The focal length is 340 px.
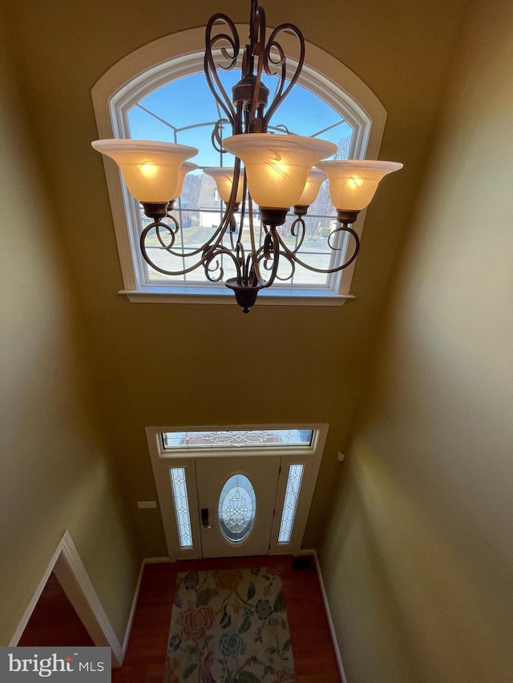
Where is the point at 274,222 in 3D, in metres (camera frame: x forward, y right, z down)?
(0.87, 0.05, -0.30)

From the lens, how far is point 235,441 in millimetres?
2957

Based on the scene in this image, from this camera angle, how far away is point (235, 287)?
1013 mm

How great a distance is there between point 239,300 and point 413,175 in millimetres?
1475

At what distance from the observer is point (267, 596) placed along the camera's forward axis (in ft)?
10.7

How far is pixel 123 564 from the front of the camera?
2.91 m

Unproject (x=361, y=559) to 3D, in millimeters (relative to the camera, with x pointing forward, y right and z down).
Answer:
(2496, 764, 1580)

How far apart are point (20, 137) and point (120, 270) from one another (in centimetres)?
74

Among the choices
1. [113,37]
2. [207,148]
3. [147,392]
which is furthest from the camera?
[147,392]

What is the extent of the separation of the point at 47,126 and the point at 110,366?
1.38 meters

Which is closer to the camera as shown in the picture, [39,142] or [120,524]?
[39,142]

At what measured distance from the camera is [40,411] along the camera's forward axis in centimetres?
167

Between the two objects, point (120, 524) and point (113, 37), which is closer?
point (113, 37)

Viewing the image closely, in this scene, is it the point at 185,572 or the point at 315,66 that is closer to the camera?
the point at 315,66

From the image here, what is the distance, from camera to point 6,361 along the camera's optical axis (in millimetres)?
1412

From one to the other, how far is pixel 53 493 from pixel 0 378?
781 mm

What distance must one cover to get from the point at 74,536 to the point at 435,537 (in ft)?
6.51

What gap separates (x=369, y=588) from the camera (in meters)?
2.36

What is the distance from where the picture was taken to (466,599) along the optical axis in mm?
1420

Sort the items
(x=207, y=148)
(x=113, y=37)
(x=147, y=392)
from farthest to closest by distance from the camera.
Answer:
(x=147, y=392), (x=207, y=148), (x=113, y=37)

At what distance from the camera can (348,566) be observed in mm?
2746

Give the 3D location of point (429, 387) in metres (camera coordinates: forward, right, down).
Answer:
(1.76, 0.88, 0.23)

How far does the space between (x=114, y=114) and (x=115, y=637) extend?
352 cm
